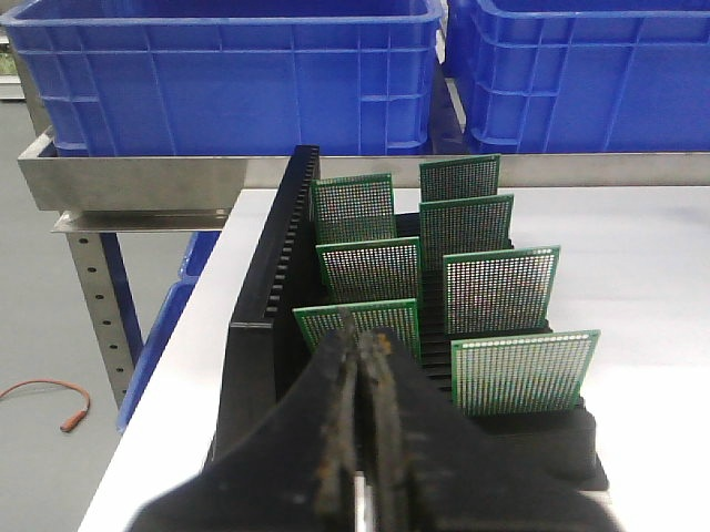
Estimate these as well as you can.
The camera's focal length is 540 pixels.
<question>Depth-wise, pixel (494,497) or pixel (534,33): which comes first?</question>
<answer>Pixel (494,497)</answer>
<question>What distance separates pixel (650,262) from the camera?</question>
<answer>18.3 inches</answer>
<question>Depth comparison between pixel (634,67) and pixel (341,308): which is farther?</question>
<answer>Pixel (634,67)</answer>
